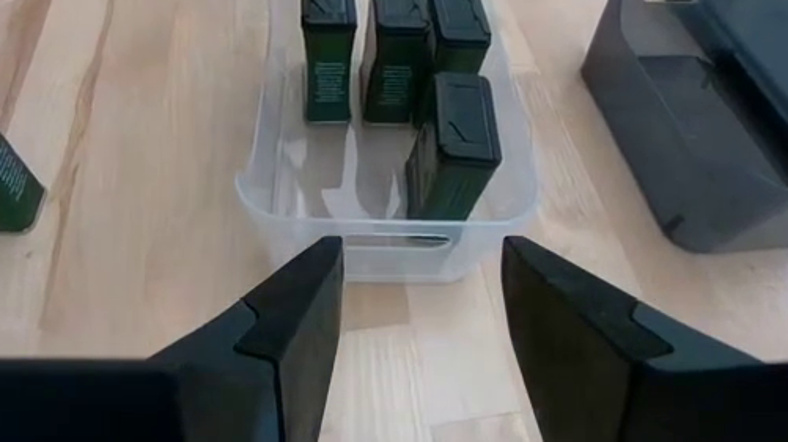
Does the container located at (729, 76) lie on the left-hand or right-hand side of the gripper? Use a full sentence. Horizontally, the container located at (729, 76) is offset from the gripper to the right.
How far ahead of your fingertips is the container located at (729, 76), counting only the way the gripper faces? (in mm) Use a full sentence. Counting only the direction the gripper points, the container located at (729, 76) is ahead of the jaw tips by 315 millimeters.
